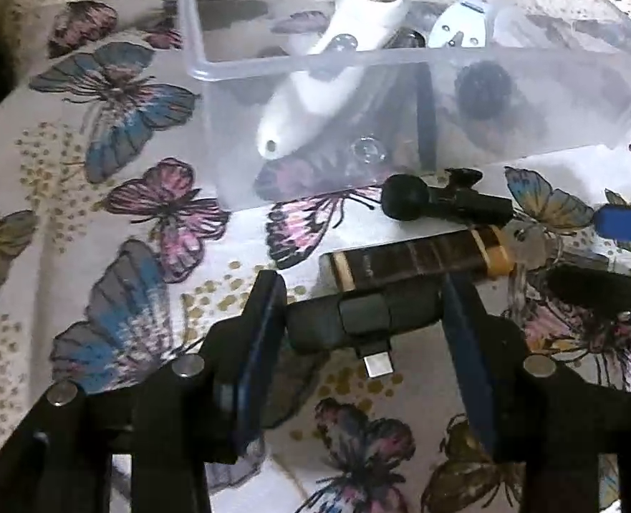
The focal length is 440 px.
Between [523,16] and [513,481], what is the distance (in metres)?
0.312

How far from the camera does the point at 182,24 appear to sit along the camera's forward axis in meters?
0.124

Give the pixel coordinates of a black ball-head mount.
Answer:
(443, 200)

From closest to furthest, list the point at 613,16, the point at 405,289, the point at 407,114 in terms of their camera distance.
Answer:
the point at 405,289 < the point at 407,114 < the point at 613,16

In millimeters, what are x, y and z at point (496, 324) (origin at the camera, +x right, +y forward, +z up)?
(40, 94, -17)

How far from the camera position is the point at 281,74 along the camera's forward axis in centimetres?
11.9

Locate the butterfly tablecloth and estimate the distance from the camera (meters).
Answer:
(77, 252), 0.157 meters

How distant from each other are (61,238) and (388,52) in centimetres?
14.4

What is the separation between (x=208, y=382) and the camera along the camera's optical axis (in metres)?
0.082

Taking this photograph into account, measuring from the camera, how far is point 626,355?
0.520ft

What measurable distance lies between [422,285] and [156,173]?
4.83 inches

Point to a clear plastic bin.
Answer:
[579,109]

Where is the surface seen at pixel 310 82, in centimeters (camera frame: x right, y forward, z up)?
(-0.2, 12.6, 5.2)

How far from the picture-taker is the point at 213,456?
73mm

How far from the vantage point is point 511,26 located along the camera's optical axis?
0.285m

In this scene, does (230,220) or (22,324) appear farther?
(230,220)

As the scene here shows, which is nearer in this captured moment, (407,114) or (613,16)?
(407,114)

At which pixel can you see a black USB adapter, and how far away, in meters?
[364, 320], 0.117 meters

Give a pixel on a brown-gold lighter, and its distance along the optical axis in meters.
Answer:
(422,260), 0.159 meters

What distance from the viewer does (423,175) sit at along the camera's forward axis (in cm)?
19.8

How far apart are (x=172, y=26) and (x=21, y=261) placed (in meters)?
0.166

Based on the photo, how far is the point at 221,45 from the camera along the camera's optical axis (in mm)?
234
